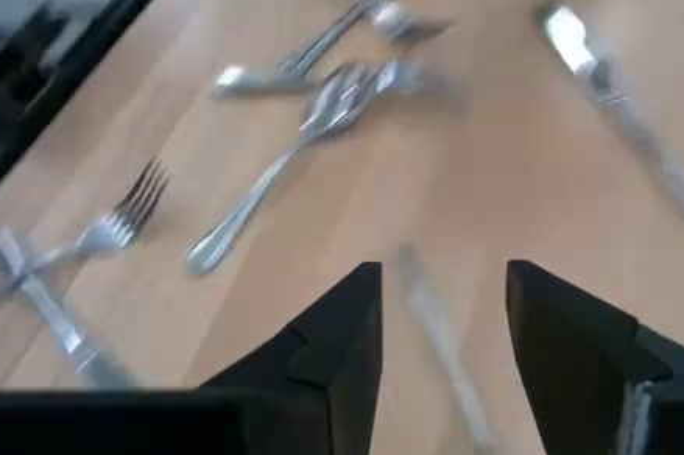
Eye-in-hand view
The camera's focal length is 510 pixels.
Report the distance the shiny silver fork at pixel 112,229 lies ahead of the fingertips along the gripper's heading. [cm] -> Roughly 19.5 cm ahead of the tips.
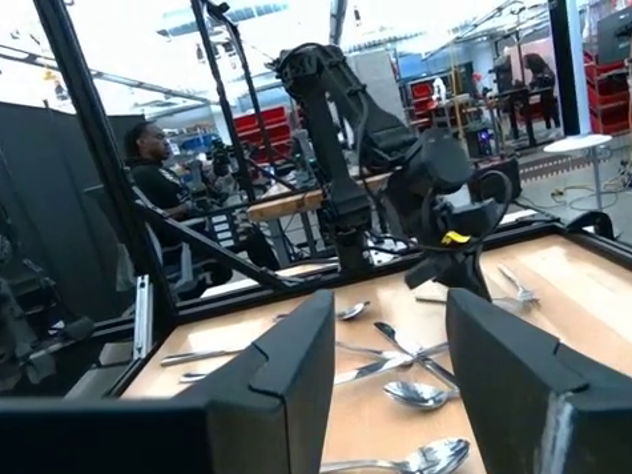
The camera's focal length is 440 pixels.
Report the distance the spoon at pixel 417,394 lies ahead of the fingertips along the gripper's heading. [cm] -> Roughly 23.6 cm ahead of the tips.
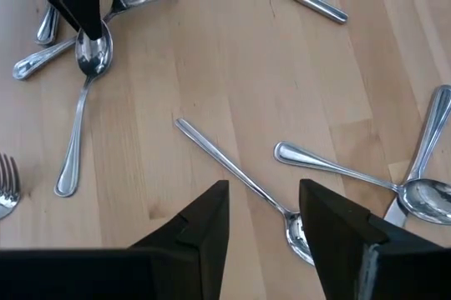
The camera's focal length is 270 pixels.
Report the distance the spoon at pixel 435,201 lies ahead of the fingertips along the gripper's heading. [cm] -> Roughly 10.7 cm ahead of the tips.
